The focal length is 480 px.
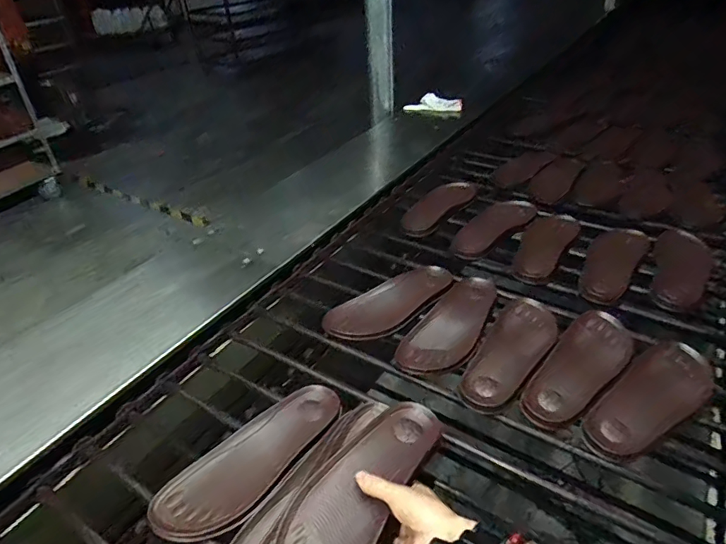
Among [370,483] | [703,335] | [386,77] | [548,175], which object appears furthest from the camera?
[386,77]

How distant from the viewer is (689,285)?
41.07 inches

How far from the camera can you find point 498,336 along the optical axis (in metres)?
0.747

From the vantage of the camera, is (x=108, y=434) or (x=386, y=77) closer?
(x=108, y=434)

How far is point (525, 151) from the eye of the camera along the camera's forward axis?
57.60 inches

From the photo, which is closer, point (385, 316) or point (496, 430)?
point (496, 430)

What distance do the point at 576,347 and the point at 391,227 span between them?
47.1cm

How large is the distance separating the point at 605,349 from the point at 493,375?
0.662ft

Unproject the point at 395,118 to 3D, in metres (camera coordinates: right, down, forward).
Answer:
(0.114, -0.540, 1.693)

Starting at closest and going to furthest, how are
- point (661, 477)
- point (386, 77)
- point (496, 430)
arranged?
1. point (496, 430)
2. point (661, 477)
3. point (386, 77)

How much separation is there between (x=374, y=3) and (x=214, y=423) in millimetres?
1317

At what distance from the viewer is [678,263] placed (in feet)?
3.355

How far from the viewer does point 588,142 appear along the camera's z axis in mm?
1300

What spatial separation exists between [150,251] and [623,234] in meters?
2.430

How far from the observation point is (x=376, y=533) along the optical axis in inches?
19.42

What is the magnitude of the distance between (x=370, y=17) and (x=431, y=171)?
22.18 inches

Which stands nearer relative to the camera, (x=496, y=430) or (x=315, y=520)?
(x=315, y=520)

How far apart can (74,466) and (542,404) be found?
63.2cm

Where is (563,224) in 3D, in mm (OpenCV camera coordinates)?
(430, -102, 1032)

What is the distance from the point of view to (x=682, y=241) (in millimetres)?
1000

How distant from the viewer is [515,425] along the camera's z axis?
0.654 metres

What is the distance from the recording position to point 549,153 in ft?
4.608

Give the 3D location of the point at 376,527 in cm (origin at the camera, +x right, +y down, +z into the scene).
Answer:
(1.4, 26.4, 49.7)
